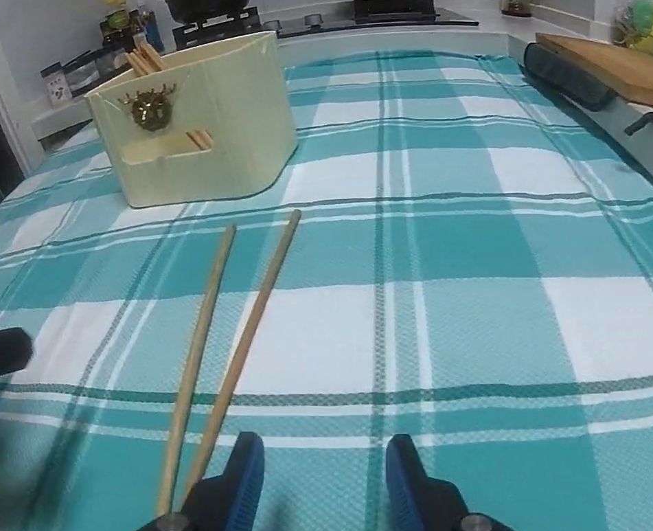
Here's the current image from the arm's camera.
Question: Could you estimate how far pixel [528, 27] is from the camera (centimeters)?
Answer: 72.7 cm

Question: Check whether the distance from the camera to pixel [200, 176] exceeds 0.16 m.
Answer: Yes

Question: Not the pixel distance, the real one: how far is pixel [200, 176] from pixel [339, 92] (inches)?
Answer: 11.7 in

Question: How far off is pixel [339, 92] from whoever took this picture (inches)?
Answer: 21.9 in

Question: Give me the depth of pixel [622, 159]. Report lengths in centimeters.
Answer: 33.3 cm

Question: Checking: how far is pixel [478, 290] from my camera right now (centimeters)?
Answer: 22.4 cm

